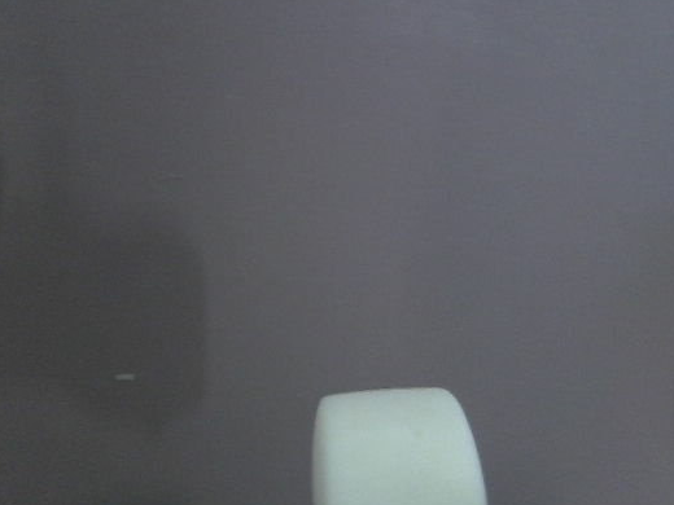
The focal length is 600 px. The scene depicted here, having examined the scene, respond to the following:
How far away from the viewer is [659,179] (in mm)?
295

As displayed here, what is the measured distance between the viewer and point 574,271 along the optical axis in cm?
28.1

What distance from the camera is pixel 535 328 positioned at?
276 millimetres

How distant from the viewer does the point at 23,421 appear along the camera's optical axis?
21.6 cm

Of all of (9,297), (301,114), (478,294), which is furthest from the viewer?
(478,294)

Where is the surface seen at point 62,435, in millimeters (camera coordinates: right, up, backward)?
(-98, -66, -220)

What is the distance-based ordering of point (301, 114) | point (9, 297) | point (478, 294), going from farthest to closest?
1. point (478, 294)
2. point (301, 114)
3. point (9, 297)

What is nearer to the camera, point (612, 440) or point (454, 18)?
point (454, 18)

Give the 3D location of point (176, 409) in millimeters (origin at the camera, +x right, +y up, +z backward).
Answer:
(-61, -60, -231)

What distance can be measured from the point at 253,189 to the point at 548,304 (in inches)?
5.71

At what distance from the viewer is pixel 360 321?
0.252 meters

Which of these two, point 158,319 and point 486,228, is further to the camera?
point 486,228

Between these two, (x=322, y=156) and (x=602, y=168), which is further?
(x=602, y=168)

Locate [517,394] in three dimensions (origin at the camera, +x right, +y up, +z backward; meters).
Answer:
(0.082, -0.064, -0.273)

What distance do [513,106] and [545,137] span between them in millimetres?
21

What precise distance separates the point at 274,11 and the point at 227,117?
48mm

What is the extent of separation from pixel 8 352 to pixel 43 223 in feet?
0.154

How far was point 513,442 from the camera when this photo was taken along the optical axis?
27.2 centimetres

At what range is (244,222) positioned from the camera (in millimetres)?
239

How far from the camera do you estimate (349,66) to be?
25.2 centimetres

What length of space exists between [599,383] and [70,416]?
22.9 cm

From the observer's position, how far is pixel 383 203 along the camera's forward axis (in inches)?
10.05

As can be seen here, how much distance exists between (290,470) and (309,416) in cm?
2.2
